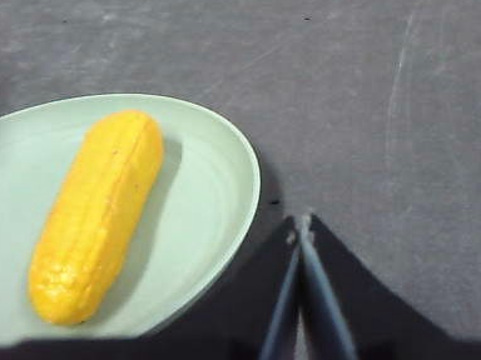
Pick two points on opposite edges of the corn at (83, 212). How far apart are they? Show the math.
True span ≈ 3.8 cm
Edges: (55, 201), (133, 232)
Span in the image = √((133 − 55)² + (232 − 201)²) = 84 px
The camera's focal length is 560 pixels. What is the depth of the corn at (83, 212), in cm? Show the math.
Distance = focal length × true span ÷ span in the image = 560 × 3.8 ÷ 84 = 25.3 cm
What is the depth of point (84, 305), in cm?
23.4
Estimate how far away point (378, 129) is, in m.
0.363
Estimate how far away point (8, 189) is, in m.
0.323
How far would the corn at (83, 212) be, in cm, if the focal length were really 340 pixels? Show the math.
Distance = focal length × true span ÷ span in the image = 340 × 3.8 ÷ 84 = 15.4 cm
